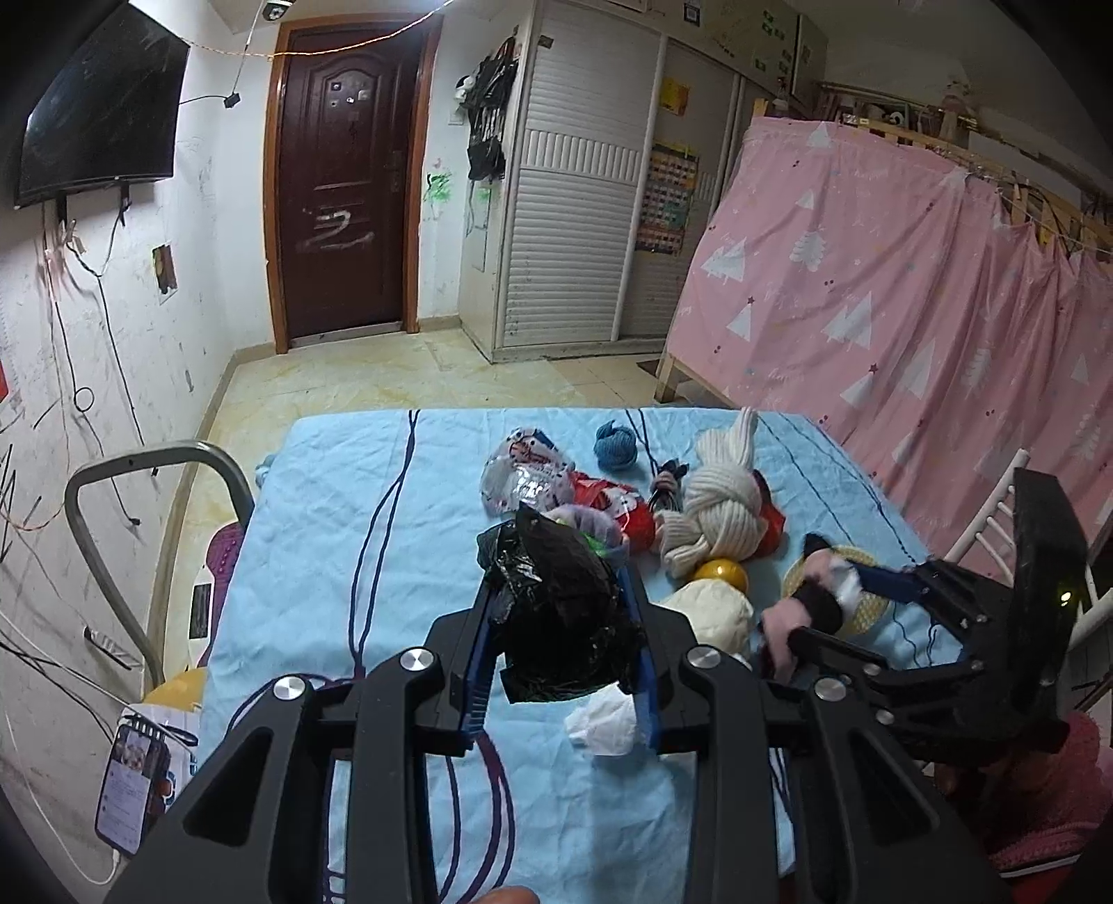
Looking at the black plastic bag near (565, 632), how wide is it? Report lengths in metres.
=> 0.032 meters.
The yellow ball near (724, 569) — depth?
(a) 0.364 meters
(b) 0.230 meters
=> b
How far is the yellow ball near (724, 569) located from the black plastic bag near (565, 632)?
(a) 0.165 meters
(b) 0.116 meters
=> a
